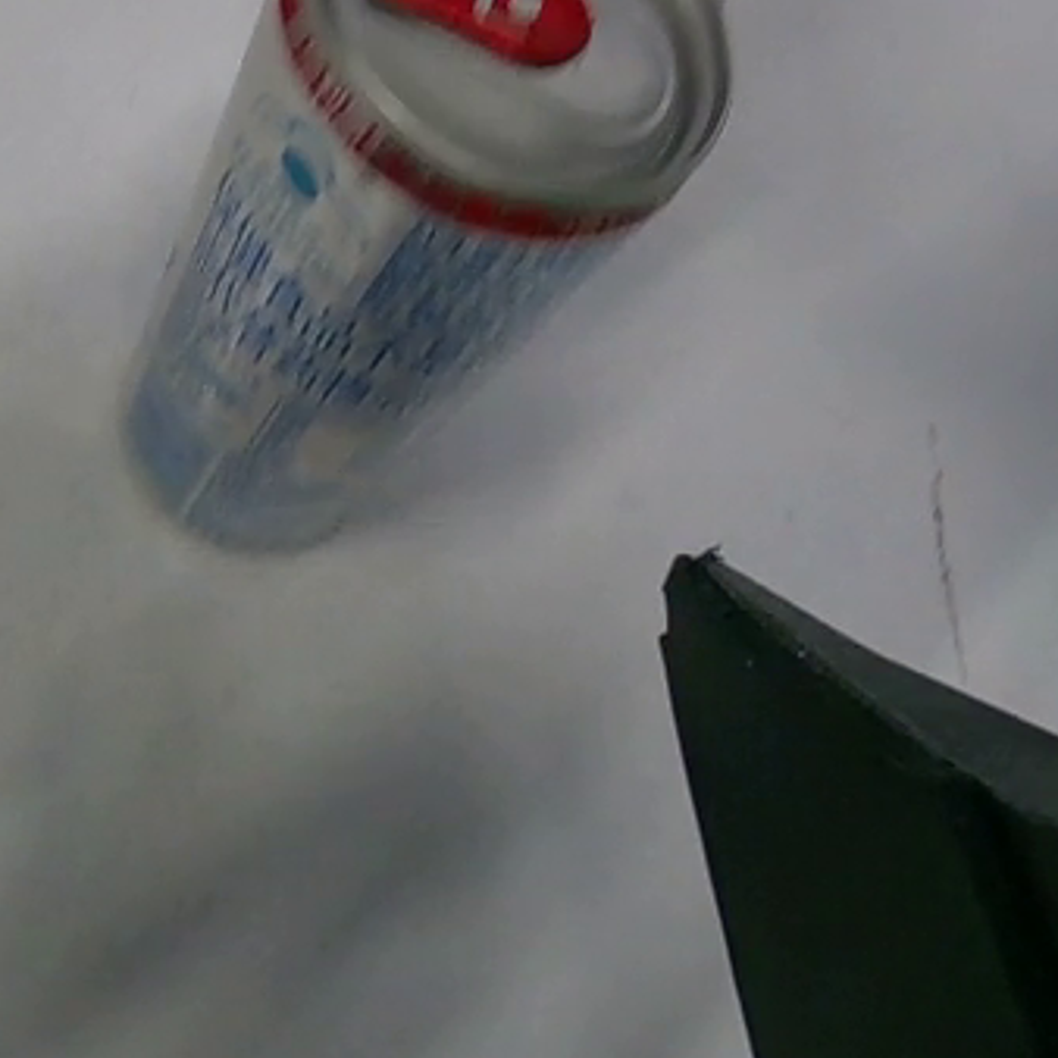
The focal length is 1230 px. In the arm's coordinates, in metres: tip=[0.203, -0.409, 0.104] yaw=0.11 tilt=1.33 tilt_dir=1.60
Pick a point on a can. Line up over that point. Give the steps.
Can: at (480, 79)
Spot straight below the gripper: (170, 713)
Offset right in the picture ≈ 0.002 m
Offset up in the picture ≈ 0.040 m
Picture right, in the arm's axes = (cos(yaw), sin(yaw)) = (cos(0.11), sin(0.11)) = (0.994, 0.110)
Picture up, in the arm's axes = (-sin(yaw), cos(yaw)) = (-0.110, 0.994)
Move = offset right * picture right + offset up * picture up = 0.002 * (0.994, 0.110) + 0.040 * (-0.110, 0.994) = (-0.002, 0.040) m
Target = tip + move = (0.203, -0.409) + (-0.002, 0.040) = (0.201, -0.369) m
Length of the move = sqrt((-0.002)^2 + 0.040^2) = 0.040 m
Lined up already (within 0.02 m)? 0.040 >= 0.02, so no
